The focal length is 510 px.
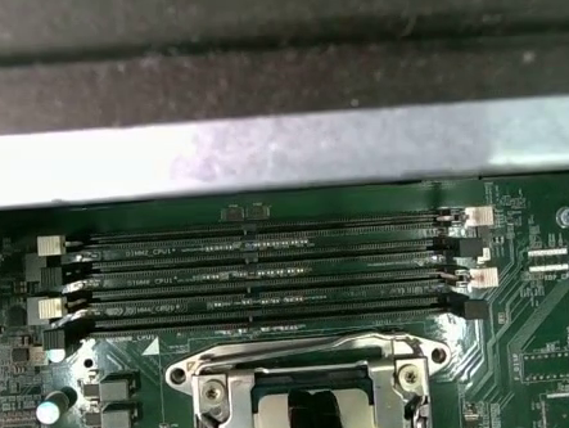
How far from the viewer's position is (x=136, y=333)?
7.10 inches

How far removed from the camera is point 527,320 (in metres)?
0.188

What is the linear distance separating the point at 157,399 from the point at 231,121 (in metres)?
0.168

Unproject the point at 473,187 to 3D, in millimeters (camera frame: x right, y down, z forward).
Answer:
(69, -10, 188)

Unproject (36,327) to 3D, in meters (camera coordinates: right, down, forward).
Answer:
(-0.089, 0.041, 0.181)

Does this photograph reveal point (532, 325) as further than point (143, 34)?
Yes

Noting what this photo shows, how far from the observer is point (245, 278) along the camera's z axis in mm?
183

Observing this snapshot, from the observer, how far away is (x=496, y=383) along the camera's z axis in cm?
18.7

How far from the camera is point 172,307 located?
0.596 feet

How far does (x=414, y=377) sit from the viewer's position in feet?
0.592

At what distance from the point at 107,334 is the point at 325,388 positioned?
0.258 ft

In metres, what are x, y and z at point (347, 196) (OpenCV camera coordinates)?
(0.023, -0.007, 0.185)

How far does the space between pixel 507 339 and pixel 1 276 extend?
0.185 metres

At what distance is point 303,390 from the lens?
0.581ft

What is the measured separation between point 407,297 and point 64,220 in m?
0.126

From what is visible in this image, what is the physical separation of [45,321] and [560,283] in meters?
0.186

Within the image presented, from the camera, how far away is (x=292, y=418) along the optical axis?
13.3 centimetres

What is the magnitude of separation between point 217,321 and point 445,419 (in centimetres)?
9.0

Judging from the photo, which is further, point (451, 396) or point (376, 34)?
point (451, 396)

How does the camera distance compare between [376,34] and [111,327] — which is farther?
[111,327]

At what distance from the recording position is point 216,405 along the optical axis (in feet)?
0.579
